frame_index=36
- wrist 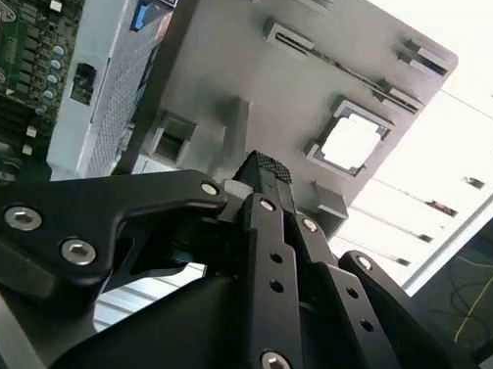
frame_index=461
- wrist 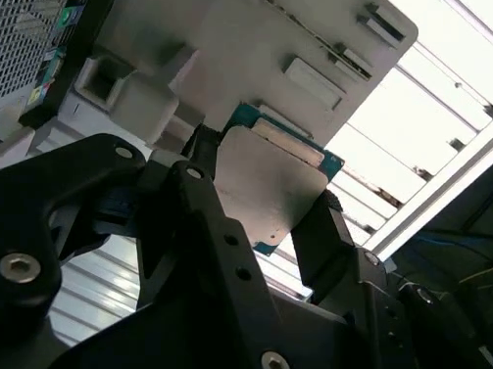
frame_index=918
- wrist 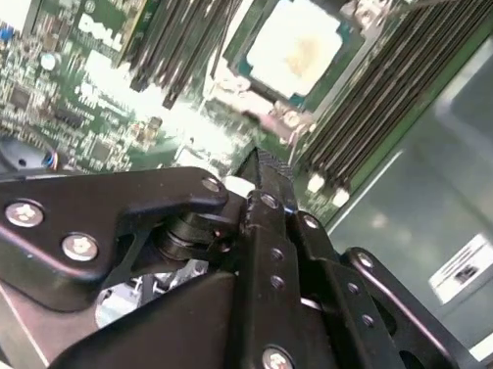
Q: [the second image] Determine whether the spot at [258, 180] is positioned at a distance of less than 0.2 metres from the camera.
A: yes
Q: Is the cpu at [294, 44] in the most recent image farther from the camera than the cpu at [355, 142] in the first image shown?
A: no
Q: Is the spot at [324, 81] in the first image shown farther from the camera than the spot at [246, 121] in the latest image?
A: yes
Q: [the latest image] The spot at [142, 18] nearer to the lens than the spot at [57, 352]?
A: no
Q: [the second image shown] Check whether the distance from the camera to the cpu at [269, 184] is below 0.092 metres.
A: no
